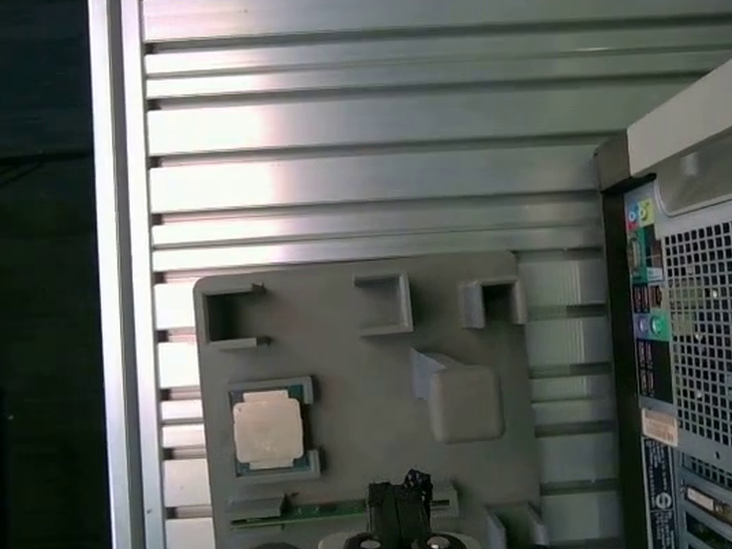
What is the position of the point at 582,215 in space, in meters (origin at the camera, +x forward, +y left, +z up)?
(0.374, -0.149, 0.041)

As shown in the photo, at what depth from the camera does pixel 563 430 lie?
365 mm

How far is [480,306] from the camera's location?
323 mm

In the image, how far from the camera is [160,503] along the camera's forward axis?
356 mm

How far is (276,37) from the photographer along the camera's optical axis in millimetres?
379

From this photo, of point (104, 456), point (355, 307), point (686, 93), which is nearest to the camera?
point (686, 93)

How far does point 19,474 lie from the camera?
3.795 feet

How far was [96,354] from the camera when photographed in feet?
3.865

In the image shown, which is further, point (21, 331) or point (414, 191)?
point (21, 331)

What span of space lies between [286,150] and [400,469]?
22.9 centimetres

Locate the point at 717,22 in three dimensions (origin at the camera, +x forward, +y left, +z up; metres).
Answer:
(0.382, -0.244, 0.175)

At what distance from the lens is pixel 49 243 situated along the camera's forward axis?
1199 mm

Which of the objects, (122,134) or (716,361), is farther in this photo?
(122,134)

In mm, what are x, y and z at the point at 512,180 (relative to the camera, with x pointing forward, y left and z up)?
(375, -101, 64)

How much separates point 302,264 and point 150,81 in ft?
0.543

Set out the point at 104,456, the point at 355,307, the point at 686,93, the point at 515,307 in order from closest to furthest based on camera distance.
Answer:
the point at 686,93 → the point at 515,307 → the point at 355,307 → the point at 104,456

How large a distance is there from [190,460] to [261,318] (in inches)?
4.24

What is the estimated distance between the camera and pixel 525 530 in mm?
337

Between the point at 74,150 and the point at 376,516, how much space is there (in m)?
1.276

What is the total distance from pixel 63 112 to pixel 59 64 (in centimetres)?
11.2

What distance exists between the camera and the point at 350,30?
0.380 m

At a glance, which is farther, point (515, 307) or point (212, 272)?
point (212, 272)

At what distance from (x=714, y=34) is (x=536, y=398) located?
0.923 feet
